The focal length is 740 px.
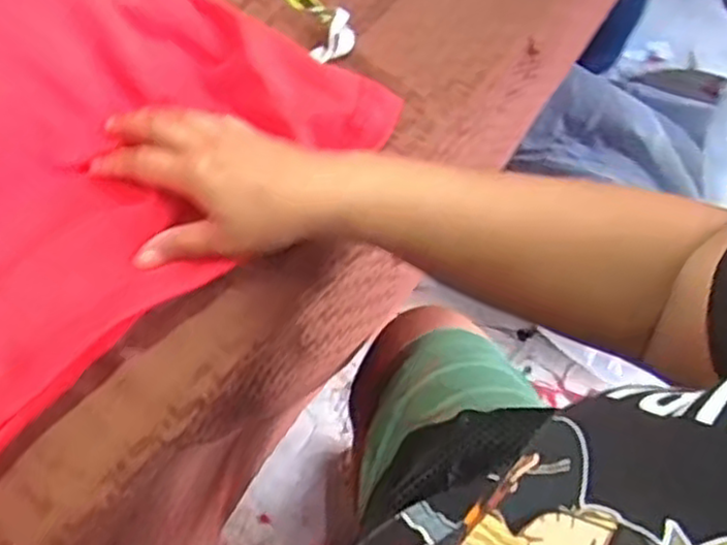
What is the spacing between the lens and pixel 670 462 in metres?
0.252

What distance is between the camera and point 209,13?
1.579 ft

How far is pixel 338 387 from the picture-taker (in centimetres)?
74.7

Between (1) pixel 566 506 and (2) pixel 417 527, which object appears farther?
(2) pixel 417 527

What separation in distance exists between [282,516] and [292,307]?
66.1 cm

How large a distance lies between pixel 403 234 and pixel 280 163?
0.260ft

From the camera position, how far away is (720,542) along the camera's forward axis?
0.754 feet

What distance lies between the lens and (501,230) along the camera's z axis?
1.268 feet

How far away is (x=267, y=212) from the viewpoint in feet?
1.304

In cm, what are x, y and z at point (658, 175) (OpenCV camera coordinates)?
(39.8, -13.6, 106.6)

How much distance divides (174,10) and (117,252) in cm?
17.3

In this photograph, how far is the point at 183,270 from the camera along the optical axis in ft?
1.348

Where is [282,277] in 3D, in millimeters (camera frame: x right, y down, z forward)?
(-50, 2, 441)

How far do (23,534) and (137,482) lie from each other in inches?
2.47

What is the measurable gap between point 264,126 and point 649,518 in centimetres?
32.4

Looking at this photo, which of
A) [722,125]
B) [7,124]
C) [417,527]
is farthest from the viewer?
[722,125]

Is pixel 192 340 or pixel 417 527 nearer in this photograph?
pixel 417 527

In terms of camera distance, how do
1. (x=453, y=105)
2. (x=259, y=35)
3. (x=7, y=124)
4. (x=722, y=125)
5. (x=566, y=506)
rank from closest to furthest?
(x=566, y=506) → (x=7, y=124) → (x=259, y=35) → (x=453, y=105) → (x=722, y=125)

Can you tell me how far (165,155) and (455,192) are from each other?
0.168m

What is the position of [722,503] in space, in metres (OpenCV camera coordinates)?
(0.102, 0.066, 0.236)

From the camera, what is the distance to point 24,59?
0.394m

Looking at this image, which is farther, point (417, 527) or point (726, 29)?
point (726, 29)

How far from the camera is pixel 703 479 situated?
0.243 metres
